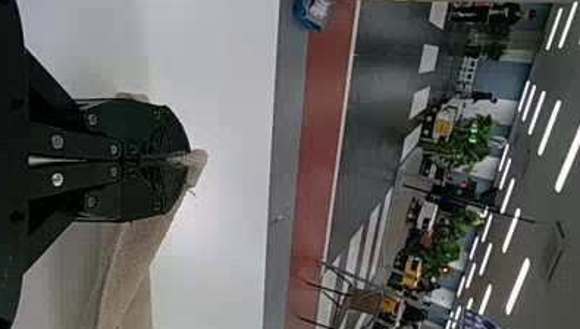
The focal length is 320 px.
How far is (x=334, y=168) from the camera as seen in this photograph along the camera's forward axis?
3438mm

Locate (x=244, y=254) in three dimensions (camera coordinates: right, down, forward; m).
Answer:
(-0.100, 0.200, 0.709)

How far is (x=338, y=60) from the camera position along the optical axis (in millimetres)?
2853

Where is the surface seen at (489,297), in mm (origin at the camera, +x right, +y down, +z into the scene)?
(5128, 3413, 8044)

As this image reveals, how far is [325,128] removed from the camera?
9.734ft

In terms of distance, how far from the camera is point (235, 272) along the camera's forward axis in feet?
2.286

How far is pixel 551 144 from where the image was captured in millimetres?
6500

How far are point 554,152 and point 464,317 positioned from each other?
5013mm

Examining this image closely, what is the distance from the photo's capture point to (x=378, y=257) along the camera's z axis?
23.352ft

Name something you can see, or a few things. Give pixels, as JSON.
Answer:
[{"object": "towel", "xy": [134, 262]}]

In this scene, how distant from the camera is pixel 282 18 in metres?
1.956

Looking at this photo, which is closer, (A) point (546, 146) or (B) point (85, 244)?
(B) point (85, 244)

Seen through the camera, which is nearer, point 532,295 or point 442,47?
point 532,295

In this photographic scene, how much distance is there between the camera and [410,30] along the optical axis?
4.817 metres

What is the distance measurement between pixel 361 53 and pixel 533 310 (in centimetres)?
492.0

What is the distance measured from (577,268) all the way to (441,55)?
19.050 ft

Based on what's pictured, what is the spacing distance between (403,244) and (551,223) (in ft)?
17.343

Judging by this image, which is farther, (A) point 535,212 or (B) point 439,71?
(B) point 439,71
